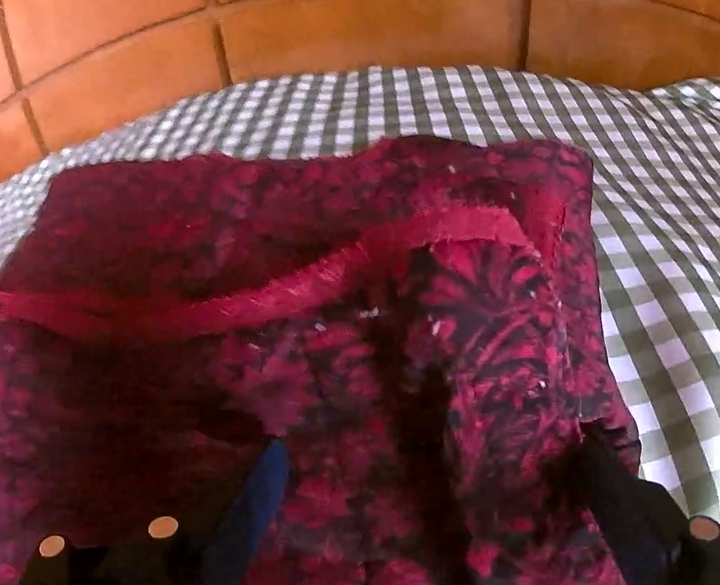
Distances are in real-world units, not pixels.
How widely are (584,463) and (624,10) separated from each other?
58.7 cm

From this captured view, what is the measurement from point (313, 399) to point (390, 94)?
0.40 m

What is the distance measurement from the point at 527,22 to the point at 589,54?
0.320 ft

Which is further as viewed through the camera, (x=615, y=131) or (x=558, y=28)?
(x=558, y=28)

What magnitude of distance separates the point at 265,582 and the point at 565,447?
91 millimetres

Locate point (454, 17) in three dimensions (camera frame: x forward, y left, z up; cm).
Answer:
(45.2, -10.3, 34.6)

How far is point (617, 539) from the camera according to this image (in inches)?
2.77

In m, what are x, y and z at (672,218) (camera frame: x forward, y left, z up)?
(0.261, -0.232, 0.061)

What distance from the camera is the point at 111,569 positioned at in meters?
0.06

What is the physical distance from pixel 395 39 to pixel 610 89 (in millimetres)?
273

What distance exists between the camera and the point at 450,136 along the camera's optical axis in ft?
1.18

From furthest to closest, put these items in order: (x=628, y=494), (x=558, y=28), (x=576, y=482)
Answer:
(x=558, y=28), (x=576, y=482), (x=628, y=494)

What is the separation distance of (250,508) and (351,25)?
54.3 cm

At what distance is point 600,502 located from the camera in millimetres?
81

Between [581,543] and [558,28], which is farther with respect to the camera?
[558,28]

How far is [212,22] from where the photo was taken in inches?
18.46

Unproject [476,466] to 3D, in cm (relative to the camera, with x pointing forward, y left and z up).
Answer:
(10.0, -2.9, -4.4)

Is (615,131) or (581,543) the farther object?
(615,131)

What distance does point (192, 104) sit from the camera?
19.76 inches

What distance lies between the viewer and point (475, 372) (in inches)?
4.11

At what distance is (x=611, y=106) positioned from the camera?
37.4cm

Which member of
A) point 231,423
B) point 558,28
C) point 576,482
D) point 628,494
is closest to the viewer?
point 628,494

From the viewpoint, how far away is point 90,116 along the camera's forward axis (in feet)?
1.83
